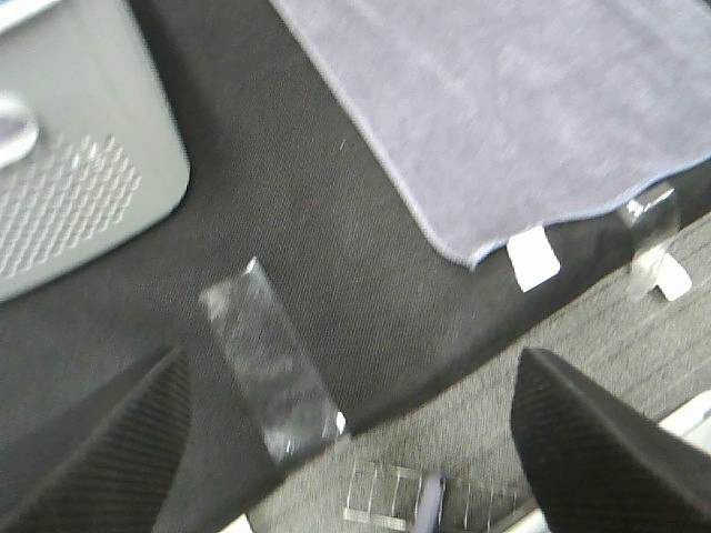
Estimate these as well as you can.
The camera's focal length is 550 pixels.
To line the gripper up with the slate-grey terry towel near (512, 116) in its own frame, it must move 1.2 cm up.
In the left-right direction, the white care label near (531, 255) is displaced from the claw by 12.6 cm right.
I need to move sideways to line up with the slate-grey terry towel, and the move is 13.0 cm right.
